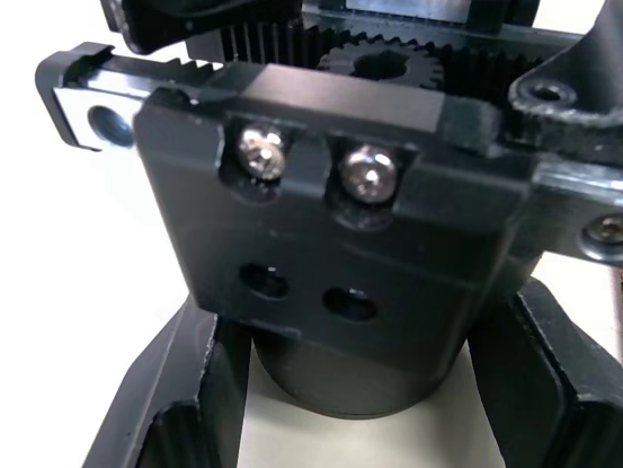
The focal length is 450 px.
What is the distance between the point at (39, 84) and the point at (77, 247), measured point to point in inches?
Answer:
2.4 inches
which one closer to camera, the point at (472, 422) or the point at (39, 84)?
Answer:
The point at (39, 84)
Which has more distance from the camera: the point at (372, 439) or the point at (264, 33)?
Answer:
The point at (372, 439)
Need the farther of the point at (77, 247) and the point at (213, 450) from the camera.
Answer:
The point at (77, 247)
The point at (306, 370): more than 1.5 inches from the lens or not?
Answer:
Yes
